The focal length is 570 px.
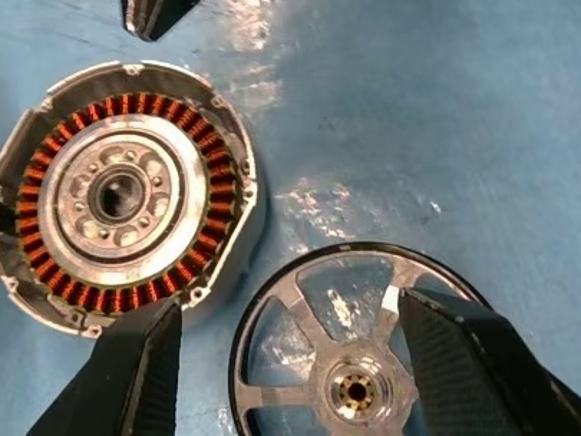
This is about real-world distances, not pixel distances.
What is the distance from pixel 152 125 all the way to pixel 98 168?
0.023 metres

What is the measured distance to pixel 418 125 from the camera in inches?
8.21

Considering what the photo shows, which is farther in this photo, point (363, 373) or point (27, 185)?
point (27, 185)

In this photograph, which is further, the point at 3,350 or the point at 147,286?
the point at 3,350

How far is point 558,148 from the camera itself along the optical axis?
0.203 meters

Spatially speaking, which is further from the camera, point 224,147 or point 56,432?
point 224,147

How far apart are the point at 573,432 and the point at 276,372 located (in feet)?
0.431

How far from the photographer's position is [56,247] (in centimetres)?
17.9

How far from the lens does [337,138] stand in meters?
0.210

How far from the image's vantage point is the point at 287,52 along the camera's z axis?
0.221 metres

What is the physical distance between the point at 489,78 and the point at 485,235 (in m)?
0.058

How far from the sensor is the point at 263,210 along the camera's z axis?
0.183 meters

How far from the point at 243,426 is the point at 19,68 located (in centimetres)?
17.3

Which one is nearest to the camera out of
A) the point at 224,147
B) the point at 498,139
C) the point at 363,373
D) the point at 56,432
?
the point at 56,432

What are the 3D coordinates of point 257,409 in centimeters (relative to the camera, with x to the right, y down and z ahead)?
(-1.1, 6.5, 18.8)

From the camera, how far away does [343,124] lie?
211 mm

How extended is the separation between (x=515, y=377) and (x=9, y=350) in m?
0.187

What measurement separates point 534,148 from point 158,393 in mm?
167

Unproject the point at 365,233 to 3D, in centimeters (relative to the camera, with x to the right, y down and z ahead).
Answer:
(2.6, 0.5, 20.1)

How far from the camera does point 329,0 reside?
0.225m

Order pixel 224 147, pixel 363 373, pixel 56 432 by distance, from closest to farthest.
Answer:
pixel 56 432
pixel 363 373
pixel 224 147

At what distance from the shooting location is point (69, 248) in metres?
0.178

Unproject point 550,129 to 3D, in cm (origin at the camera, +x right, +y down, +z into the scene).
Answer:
(8.9, -3.0, 20.4)
